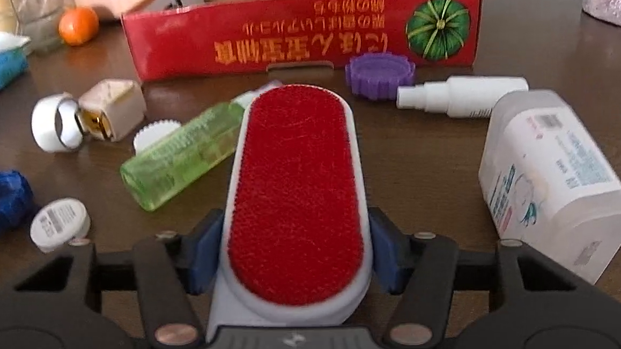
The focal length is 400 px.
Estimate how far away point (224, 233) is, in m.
0.12
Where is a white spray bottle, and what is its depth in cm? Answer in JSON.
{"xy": [460, 97], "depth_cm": 25.7}
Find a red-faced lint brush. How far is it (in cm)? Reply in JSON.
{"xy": [297, 193], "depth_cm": 13.5}
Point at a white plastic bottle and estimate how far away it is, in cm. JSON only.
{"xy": [557, 181], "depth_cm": 12.3}
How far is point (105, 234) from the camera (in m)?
0.21
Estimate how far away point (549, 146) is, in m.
0.14
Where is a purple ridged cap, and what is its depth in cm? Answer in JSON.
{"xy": [381, 69], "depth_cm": 30.0}
